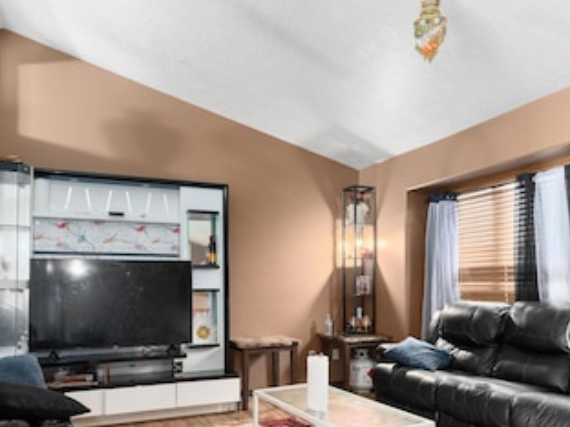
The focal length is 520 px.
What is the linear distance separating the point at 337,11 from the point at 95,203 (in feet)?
8.58

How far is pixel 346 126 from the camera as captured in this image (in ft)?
16.3

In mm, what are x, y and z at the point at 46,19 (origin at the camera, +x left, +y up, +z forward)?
(1879, 1505, 4317)

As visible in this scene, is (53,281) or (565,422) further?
(53,281)

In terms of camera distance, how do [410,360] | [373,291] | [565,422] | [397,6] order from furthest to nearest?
[373,291], [410,360], [397,6], [565,422]

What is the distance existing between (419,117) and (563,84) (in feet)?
3.82

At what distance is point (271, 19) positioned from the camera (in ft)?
11.9

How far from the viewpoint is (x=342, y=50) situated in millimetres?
3762

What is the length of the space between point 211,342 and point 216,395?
0.55 m

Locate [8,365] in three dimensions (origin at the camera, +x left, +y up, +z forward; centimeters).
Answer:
(162, -90, 296)

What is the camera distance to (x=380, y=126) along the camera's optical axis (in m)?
4.77

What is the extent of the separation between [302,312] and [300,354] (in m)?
0.44

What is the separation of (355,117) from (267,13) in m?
1.45

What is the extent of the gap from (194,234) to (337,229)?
1.60m

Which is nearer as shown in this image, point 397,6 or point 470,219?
point 397,6

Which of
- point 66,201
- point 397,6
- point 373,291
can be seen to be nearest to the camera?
point 397,6

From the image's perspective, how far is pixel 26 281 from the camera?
4.09 meters

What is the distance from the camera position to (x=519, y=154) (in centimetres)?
385

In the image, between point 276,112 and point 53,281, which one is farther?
point 276,112

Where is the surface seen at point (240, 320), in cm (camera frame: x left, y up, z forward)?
(45, -108, 507)

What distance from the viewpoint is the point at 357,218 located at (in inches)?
222

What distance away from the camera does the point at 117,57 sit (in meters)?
4.65

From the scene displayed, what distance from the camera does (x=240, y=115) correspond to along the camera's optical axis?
520 cm
